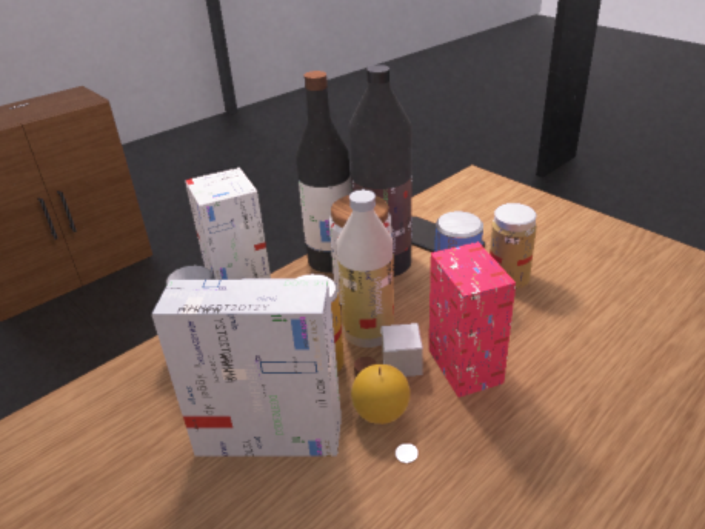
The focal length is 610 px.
| depth at the spot at pixel (533, 285) | 90.8 cm. |
| the bottle at (384, 157) to the jar at (514, 240) dist | 21.7 cm. |
| distance camera to the jar at (514, 240) | 84.5 cm. |
| distance from camera to the box at (253, 365) | 60.8 cm. |
| the spot at pixel (436, 359) vs the spot at pixel (282, 239) farther | The spot at pixel (282, 239). |
| depth order the spot at pixel (557, 312) vs the spot at pixel (187, 222) - farther | The spot at pixel (187, 222). |
